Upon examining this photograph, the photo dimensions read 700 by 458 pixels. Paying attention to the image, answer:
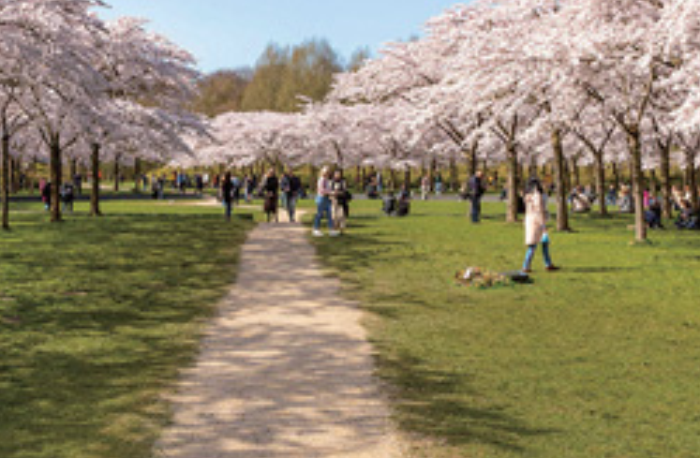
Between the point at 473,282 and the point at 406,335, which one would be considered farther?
the point at 473,282

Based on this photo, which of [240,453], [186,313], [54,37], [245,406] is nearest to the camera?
[240,453]

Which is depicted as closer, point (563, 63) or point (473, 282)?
point (473, 282)

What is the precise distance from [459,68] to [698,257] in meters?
12.3

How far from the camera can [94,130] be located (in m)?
31.8

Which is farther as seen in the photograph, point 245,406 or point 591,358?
point 591,358

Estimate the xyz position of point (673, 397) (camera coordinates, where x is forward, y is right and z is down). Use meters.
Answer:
(10.52, 3.56, 1.82)

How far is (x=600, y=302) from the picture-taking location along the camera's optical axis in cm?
1696

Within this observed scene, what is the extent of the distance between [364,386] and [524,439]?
2.42 m

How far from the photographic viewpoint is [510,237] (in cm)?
3068

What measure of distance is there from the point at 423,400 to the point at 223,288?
8.78 meters

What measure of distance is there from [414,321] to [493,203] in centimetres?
4569

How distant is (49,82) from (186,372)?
18031 mm

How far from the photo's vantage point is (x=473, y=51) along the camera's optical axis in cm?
3176

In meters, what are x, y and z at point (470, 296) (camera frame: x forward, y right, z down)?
(17.40, 2.26, 1.23)

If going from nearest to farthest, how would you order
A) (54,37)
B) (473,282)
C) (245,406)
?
(245,406) → (473,282) → (54,37)

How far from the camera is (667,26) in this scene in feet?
65.0

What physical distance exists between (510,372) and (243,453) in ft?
14.5

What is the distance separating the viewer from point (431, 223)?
1479 inches

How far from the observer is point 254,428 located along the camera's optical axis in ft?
30.1

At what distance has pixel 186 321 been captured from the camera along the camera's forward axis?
14620mm

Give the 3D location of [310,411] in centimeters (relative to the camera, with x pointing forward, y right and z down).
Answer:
(984, -48, 197)

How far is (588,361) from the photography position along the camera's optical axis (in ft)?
40.1
